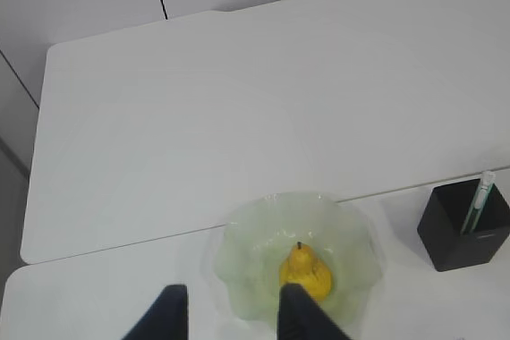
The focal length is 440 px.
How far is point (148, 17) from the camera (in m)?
1.050
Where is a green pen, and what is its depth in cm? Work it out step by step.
Position in the image: (487, 179)
Edge pixels: (467, 233), (490, 171)
Span in pixels = √((490 − 467)² + (233 − 171)²) = 66 px
Actual span ≈ 8.4 cm
Depth = focal length × actual span ÷ span in pixels = 440 × 8.4 ÷ 66 = 56.0 cm
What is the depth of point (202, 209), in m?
0.734
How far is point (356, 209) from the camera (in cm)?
68.8
